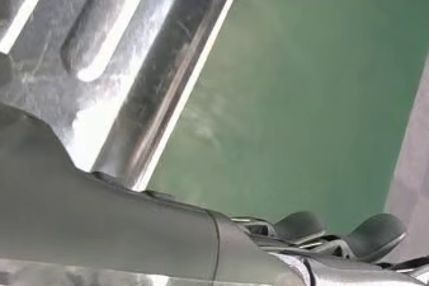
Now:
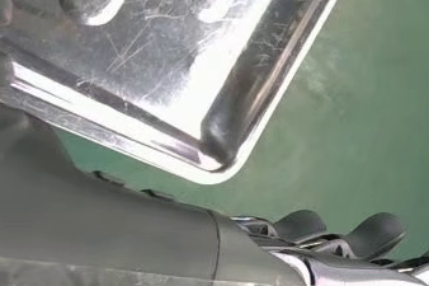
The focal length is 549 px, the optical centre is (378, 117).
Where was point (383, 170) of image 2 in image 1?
[283, 206]
